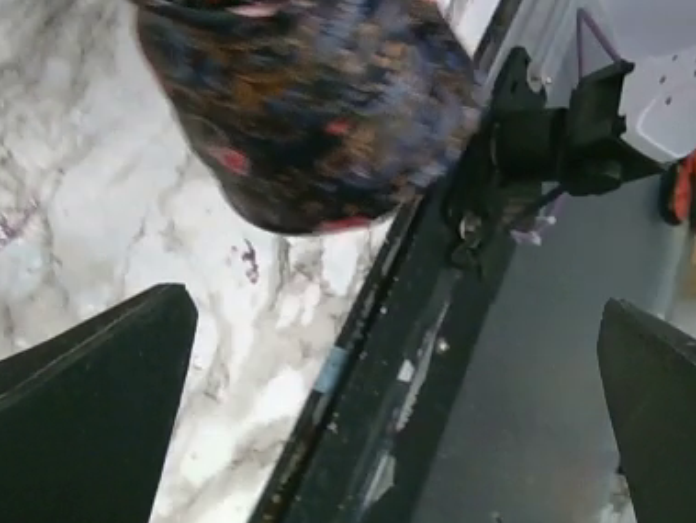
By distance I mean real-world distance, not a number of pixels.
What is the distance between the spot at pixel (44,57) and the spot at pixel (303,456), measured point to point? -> approximately 10.8 in
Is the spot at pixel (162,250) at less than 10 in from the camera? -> no
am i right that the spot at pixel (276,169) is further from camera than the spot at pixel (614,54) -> no
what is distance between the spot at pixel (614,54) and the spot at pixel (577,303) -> approximately 12.2 in
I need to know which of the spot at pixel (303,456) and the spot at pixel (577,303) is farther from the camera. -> the spot at pixel (577,303)
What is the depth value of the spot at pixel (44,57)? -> approximately 12.7 in
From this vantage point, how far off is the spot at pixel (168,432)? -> approximately 5.6 in
